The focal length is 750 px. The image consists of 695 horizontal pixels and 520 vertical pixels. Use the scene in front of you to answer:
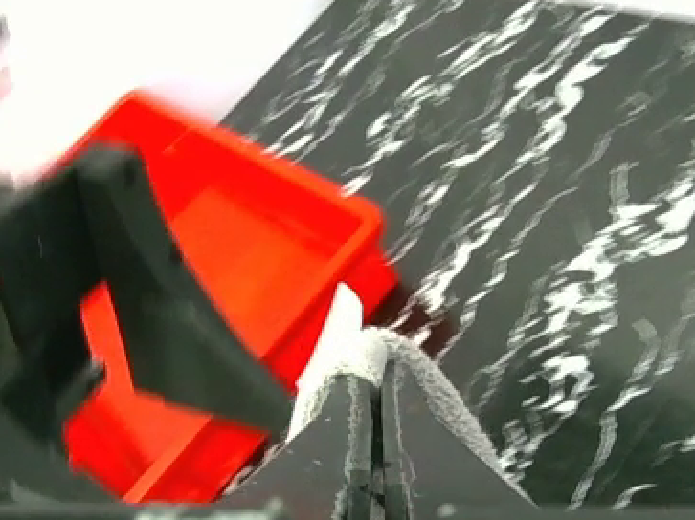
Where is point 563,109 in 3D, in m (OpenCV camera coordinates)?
(0.181, -0.125, 0.620)

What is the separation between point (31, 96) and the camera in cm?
78.1

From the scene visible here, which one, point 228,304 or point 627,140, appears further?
point 228,304

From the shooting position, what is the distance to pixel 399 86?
744 mm

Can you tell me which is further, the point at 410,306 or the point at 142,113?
the point at 142,113

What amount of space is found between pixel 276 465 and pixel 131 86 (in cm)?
80.9

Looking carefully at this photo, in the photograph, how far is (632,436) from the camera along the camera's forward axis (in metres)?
0.438

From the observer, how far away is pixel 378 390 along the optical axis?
0.130 metres

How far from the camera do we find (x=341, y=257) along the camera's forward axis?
53.1cm

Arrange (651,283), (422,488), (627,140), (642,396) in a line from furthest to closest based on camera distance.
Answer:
(627,140), (651,283), (642,396), (422,488)

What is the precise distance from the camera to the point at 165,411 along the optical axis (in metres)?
0.626

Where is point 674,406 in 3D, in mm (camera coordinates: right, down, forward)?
(197, 88, 437)

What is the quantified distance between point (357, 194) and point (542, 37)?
224 mm

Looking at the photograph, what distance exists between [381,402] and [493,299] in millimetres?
432

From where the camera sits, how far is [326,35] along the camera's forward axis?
0.865 m

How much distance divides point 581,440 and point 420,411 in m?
0.376

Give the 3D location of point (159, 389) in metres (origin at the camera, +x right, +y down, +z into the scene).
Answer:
(-0.070, 0.049, 0.285)

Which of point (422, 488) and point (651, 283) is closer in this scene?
point (422, 488)

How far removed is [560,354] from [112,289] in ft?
1.062

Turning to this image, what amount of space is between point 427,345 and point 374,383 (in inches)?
16.65

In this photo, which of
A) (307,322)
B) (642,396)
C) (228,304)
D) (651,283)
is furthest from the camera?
(228,304)

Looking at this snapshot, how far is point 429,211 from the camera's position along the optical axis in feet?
2.056

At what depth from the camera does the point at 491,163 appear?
0.625 meters
